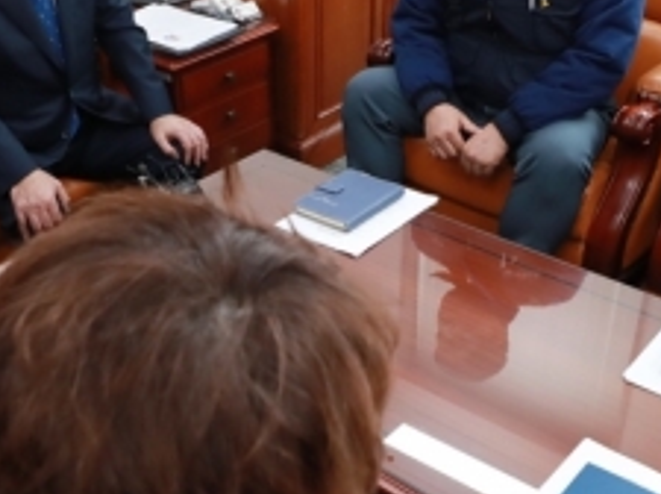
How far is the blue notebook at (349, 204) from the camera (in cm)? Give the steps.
Endpoints: (294, 211), (403, 189)
True size ~ 20.9 cm
Apparent size = sqrt((403 - 294)**2 + (211 - 189)**2) = 111 px
Focal length ~ 930 px
Depth = focal length * true size / apparent size = 930 * 20.9 / 111 = 175.1 cm
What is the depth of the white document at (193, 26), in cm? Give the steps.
Endpoints: (134, 10), (234, 35)
True size ~ 26.4 cm
Apparent size = sqrt((234 - 134)**2 + (35 - 10)**2) = 103 px
Depth = focal length * true size / apparent size = 930 * 26.4 / 103 = 238.4 cm
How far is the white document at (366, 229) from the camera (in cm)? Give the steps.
Endpoints: (283, 229), (437, 197)
True size ~ 29.1 cm
Apparent size = sqrt((437 - 283)**2 + (229 - 197)**2) = 157 px
Depth = focal length * true size / apparent size = 930 * 29.1 / 157 = 172.4 cm
